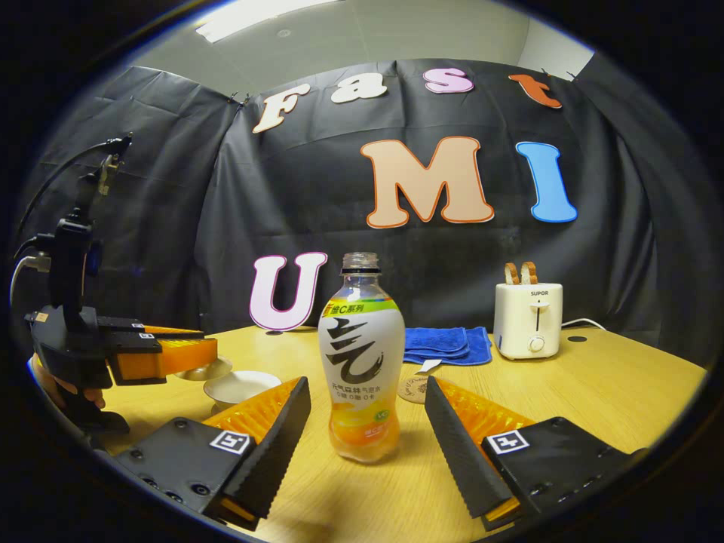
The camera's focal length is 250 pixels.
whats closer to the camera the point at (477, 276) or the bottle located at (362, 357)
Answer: the bottle located at (362, 357)
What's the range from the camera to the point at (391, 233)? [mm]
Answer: 756 mm
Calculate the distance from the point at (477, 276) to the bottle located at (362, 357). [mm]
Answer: 650 mm
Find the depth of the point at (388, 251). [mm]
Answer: 767 mm
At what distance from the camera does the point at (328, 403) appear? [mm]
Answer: 301 mm
